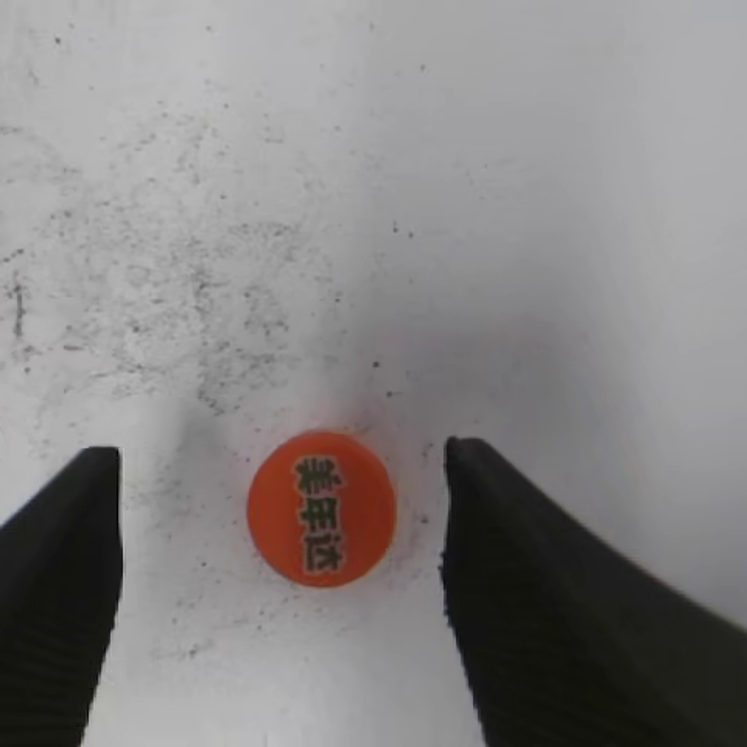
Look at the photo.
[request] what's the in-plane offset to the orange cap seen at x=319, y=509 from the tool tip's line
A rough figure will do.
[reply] Right 7 millimeters / down 15 millimeters.
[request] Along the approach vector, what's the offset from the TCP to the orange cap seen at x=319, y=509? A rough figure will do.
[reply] 18 millimeters.
